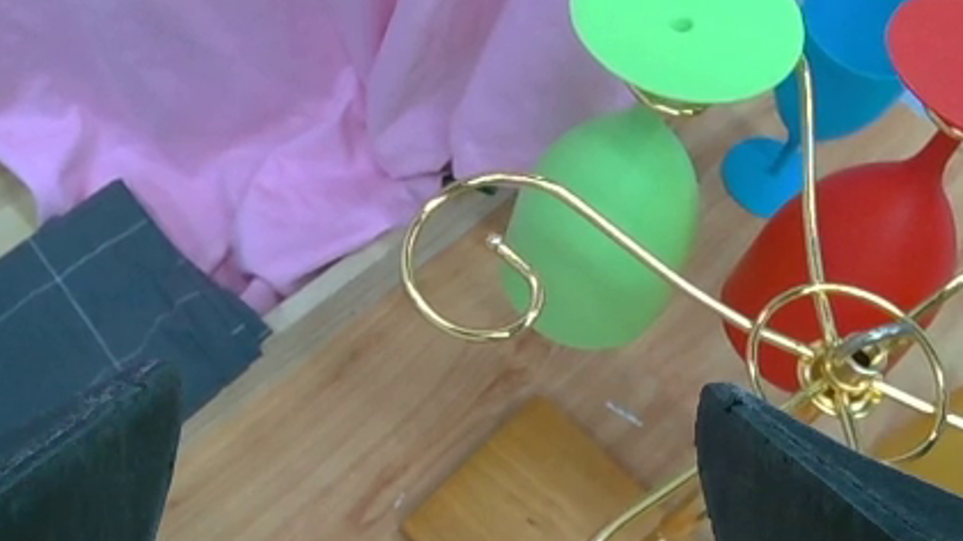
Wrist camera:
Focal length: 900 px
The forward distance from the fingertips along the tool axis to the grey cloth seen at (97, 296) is 0.259 metres.
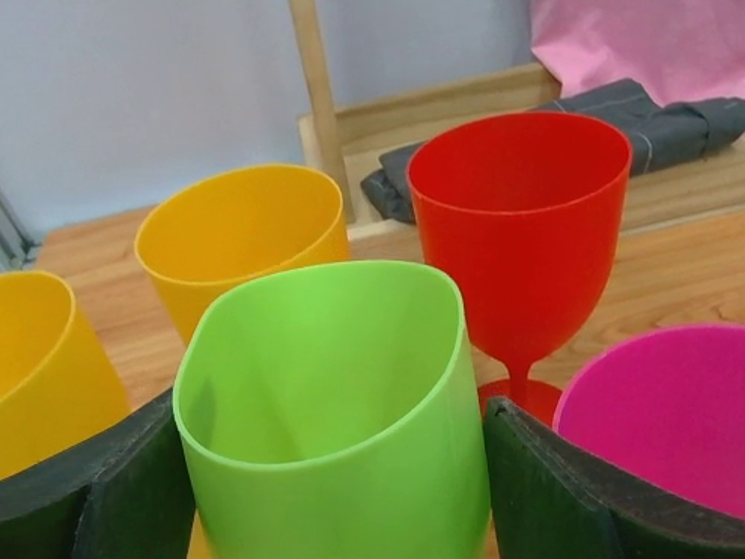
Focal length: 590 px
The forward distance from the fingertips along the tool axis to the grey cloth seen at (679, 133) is 0.265 metres.
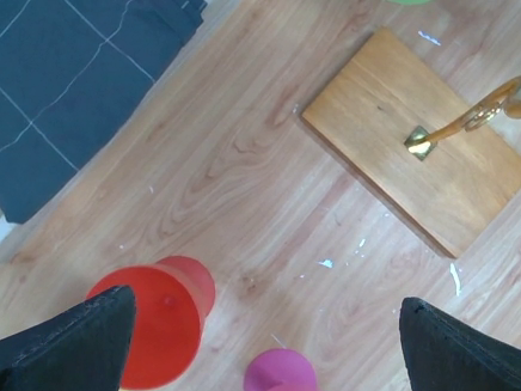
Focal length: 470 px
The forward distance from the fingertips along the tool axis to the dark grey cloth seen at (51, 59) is 0.301 metres.
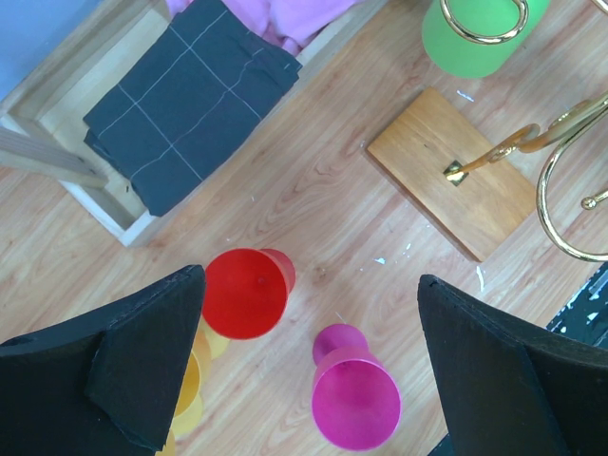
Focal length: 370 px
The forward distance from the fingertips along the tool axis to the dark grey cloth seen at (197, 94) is 0.337 metres.
